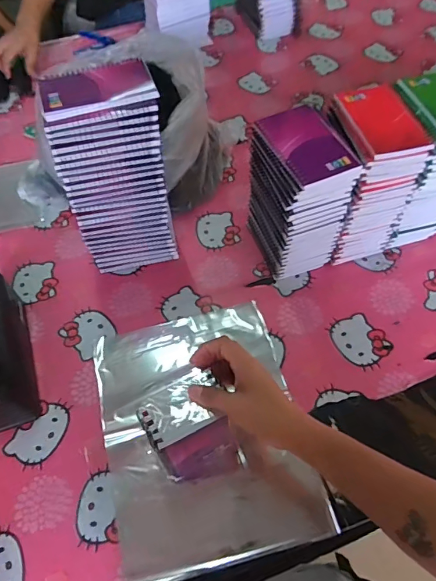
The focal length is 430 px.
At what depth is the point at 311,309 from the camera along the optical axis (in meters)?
0.680

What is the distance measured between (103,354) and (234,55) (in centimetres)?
83.3

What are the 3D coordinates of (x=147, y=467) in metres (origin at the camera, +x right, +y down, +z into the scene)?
(-0.092, 0.231, 0.556)

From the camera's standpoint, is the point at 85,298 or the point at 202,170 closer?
the point at 85,298

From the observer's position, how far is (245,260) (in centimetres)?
73.4

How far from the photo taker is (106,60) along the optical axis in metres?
0.837

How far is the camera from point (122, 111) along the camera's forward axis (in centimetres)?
51.0

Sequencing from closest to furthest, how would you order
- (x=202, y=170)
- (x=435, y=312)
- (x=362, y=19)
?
1. (x=435, y=312)
2. (x=202, y=170)
3. (x=362, y=19)

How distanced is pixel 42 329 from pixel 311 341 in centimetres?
41.9

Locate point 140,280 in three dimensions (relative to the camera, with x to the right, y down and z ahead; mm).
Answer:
(-130, -17, 719)

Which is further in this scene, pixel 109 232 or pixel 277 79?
pixel 277 79

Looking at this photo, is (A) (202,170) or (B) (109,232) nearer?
(B) (109,232)

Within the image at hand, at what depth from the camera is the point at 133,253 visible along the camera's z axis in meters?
0.709

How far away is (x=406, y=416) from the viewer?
0.593 metres

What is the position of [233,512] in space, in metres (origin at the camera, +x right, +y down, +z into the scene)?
(0.019, 0.287, 0.549)

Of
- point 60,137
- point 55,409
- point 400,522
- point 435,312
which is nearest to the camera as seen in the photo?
point 400,522

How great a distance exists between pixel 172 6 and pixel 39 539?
111.8 cm

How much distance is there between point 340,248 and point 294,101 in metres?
0.457

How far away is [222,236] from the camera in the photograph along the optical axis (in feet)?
2.506

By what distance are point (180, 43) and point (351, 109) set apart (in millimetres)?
395

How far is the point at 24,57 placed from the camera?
103.5 centimetres

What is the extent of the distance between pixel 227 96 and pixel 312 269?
52.1 centimetres

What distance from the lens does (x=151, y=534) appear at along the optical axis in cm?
52.4
